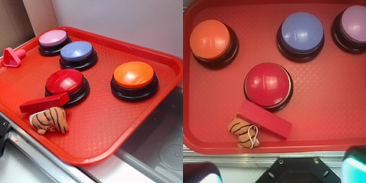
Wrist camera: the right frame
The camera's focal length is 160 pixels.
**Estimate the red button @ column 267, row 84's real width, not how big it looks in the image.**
about 8.1 centimeters

